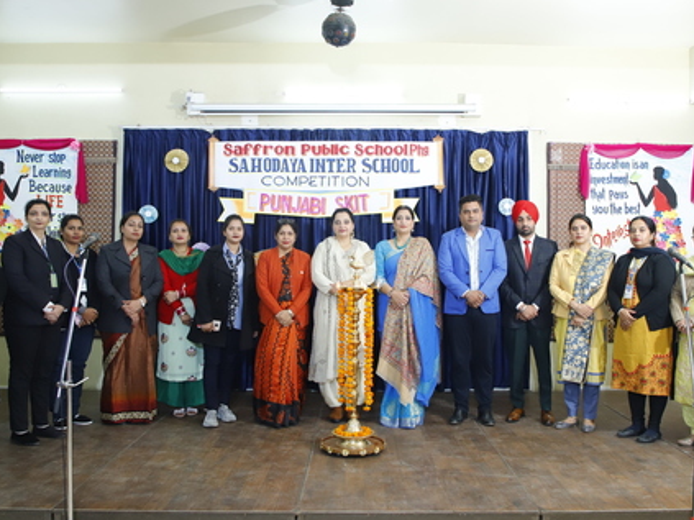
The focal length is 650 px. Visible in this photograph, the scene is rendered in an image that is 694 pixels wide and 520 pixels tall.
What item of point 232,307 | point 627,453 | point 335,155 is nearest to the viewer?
point 627,453

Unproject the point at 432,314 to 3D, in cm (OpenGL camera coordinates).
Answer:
(56, -35, -423)

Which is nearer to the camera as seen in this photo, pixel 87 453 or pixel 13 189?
pixel 87 453

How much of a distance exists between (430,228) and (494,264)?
107 centimetres

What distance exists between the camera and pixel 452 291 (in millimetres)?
4230

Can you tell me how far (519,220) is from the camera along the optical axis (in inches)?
174

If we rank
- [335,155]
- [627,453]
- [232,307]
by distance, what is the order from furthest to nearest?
[335,155] → [232,307] → [627,453]

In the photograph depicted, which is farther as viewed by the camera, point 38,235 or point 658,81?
point 658,81

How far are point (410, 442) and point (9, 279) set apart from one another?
8.29ft

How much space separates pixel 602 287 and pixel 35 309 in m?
3.41

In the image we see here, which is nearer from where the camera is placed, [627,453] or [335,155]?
[627,453]

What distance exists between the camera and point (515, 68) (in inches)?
211

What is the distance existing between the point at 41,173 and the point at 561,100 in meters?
4.26

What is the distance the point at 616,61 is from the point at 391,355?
3.21m

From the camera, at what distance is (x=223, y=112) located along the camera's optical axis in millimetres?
5239

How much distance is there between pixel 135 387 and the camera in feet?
14.1

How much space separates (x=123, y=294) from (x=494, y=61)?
11.2 ft

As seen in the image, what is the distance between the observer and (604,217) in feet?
17.2

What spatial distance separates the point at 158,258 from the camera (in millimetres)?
4471

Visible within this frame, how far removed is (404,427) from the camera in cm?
416

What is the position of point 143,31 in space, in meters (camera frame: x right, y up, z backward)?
(-1.57, 1.76, -5.07)

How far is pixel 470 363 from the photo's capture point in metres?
4.60

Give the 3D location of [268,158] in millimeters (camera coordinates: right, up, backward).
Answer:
(-630, 815, -5247)
